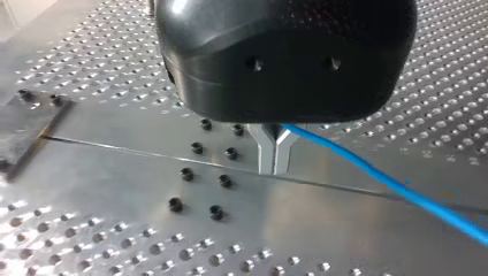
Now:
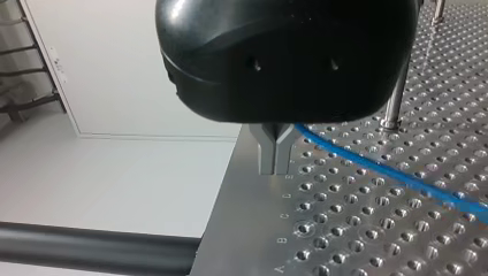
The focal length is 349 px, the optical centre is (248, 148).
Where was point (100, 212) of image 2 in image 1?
hidden
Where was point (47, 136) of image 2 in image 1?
out of view
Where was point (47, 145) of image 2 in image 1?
out of view
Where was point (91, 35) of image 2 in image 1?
out of view
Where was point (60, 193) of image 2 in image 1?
out of view
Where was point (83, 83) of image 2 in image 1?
out of view
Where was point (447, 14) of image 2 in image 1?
out of view
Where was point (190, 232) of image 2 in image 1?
hidden
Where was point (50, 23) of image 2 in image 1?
out of view
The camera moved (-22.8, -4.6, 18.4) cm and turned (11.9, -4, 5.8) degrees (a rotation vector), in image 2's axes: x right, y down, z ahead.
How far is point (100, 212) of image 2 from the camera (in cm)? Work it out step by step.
Match in image 1: hidden, so can't triangulate
Depth by eye ≈ 121.6 cm
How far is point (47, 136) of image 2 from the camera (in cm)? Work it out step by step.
Match in image 1: out of view, so can't triangulate
Depth by eye ≈ 165.2 cm
